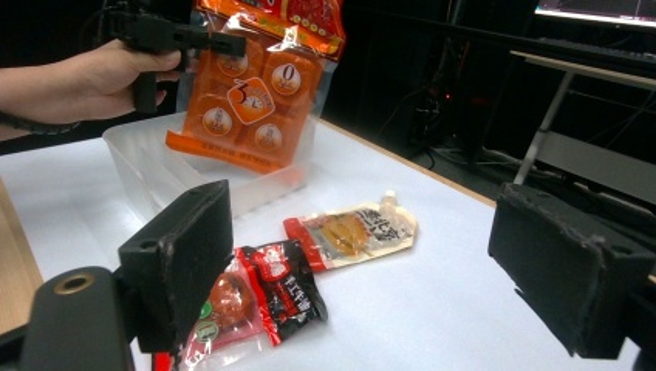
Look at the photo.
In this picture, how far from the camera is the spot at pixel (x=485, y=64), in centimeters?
Approximately 179.7 centimeters.
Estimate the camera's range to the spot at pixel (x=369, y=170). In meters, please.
I'd estimate 0.559 meters.
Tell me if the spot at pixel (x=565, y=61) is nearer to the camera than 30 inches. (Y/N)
N
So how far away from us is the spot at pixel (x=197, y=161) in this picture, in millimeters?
Depth: 517 millimeters.
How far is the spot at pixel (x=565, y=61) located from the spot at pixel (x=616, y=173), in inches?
Somewhere around 32.3 inches.
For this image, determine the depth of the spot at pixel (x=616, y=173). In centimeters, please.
The camera is 145.4 centimeters from the spot at pixel (x=616, y=173).
